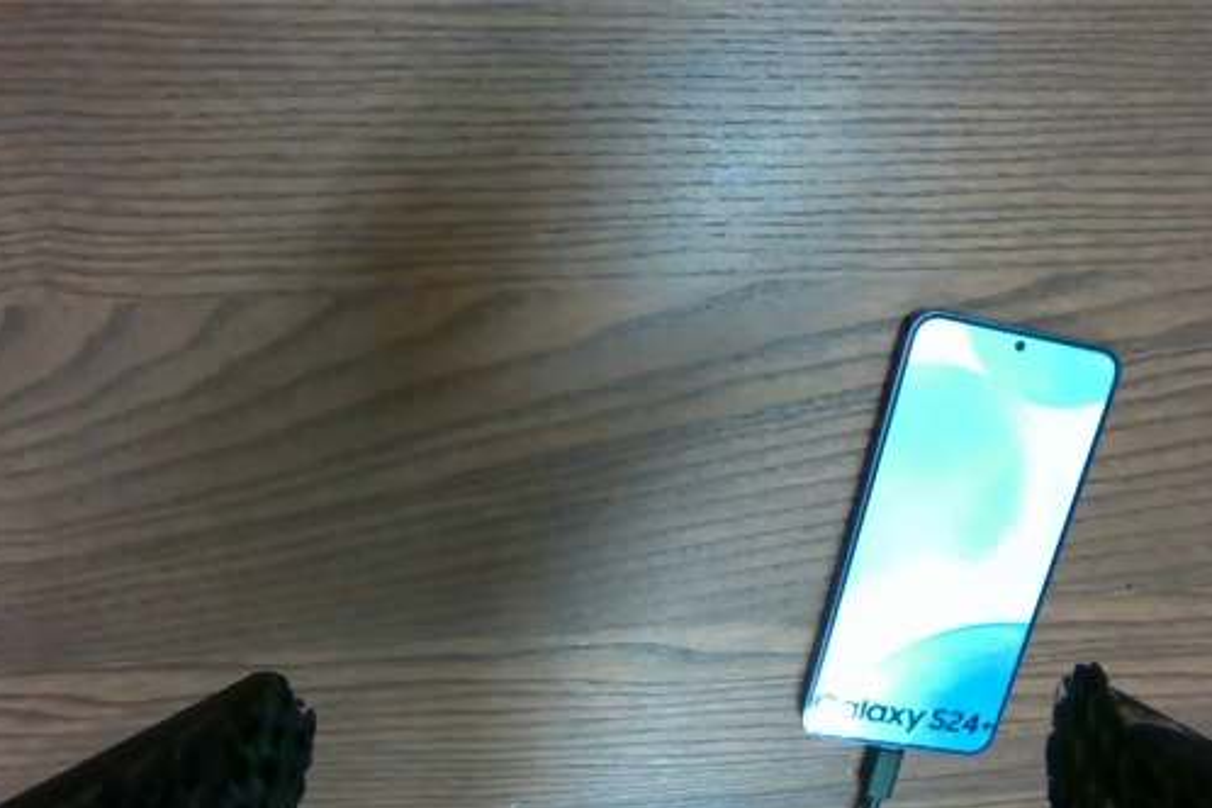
Next: overall length of the phone @ (964, 536). I need it in cm. Leave out the unit. 15.8
